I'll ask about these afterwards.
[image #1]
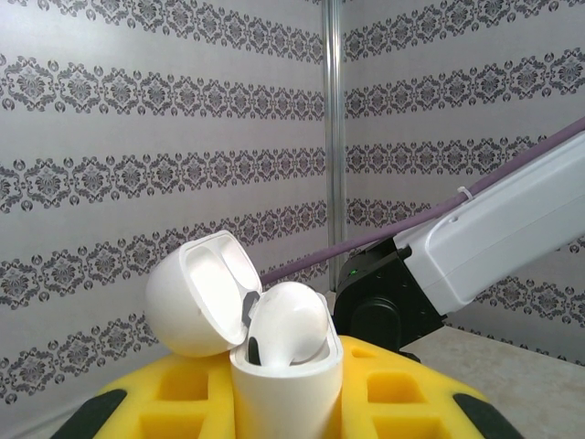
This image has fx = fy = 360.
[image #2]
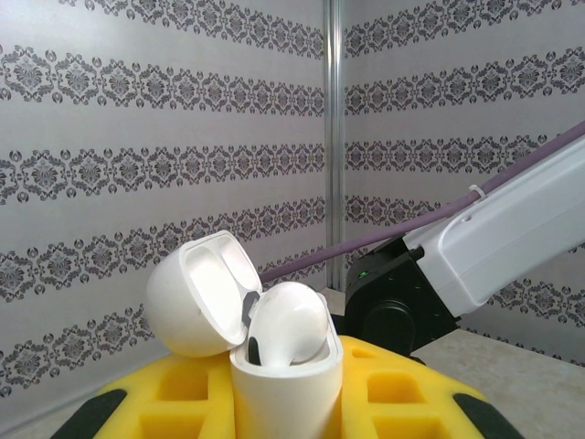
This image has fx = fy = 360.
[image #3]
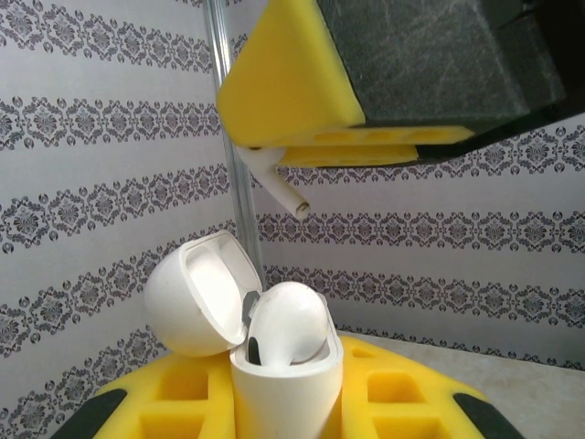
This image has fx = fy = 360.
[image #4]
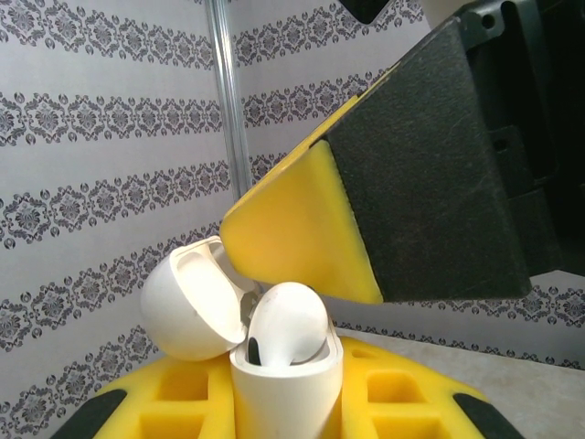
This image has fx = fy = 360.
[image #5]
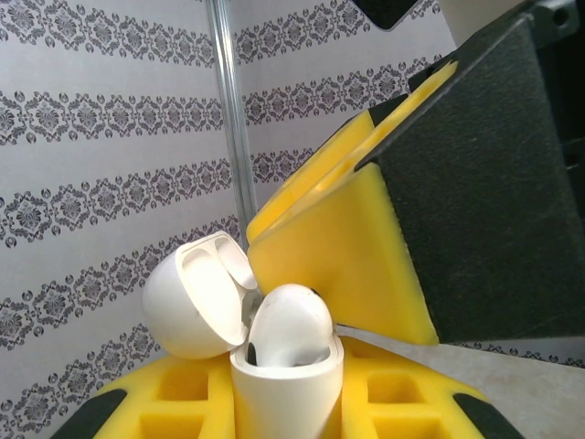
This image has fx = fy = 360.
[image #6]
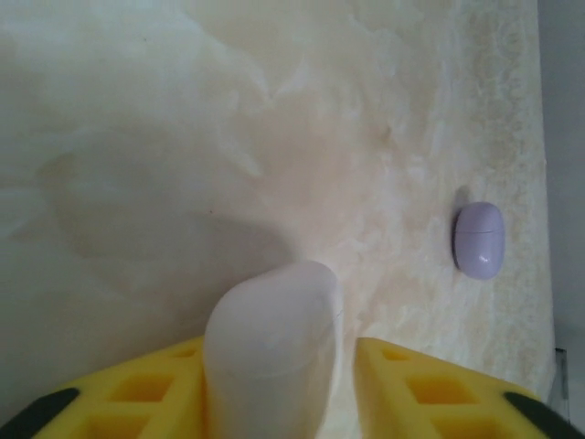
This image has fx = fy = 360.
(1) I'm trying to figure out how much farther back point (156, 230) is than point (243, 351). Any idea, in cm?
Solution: 2cm
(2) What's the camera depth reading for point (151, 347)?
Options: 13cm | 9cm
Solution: 9cm
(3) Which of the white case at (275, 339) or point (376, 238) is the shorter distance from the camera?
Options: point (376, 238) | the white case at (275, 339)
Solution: the white case at (275, 339)
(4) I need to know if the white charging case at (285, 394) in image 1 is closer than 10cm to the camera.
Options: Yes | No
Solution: Yes
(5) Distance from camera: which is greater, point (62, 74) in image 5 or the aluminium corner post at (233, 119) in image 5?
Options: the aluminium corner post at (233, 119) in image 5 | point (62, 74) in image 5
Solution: the aluminium corner post at (233, 119) in image 5
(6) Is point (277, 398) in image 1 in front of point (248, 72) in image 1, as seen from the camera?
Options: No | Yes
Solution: Yes
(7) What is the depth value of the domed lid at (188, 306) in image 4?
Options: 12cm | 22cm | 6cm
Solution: 6cm
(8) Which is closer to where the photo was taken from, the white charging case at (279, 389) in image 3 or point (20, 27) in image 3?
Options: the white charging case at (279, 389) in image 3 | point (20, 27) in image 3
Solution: the white charging case at (279, 389) in image 3
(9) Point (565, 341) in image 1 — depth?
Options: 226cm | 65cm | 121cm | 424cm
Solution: 65cm
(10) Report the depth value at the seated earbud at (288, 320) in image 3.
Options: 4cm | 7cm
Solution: 7cm
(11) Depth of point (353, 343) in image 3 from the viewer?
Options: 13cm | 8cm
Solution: 8cm
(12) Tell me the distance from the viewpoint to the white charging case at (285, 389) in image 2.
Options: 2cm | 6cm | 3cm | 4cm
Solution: 6cm
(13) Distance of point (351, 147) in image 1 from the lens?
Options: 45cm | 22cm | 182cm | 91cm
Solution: 91cm
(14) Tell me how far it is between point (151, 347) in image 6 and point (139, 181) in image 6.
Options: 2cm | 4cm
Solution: 4cm
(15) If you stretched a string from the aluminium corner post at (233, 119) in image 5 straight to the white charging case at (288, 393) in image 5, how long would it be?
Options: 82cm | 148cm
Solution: 82cm
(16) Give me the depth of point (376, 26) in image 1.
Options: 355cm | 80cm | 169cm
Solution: 80cm
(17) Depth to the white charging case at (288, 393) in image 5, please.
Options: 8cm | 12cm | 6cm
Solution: 6cm
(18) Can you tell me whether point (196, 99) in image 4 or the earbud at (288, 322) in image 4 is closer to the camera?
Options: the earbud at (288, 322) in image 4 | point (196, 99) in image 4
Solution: the earbud at (288, 322) in image 4
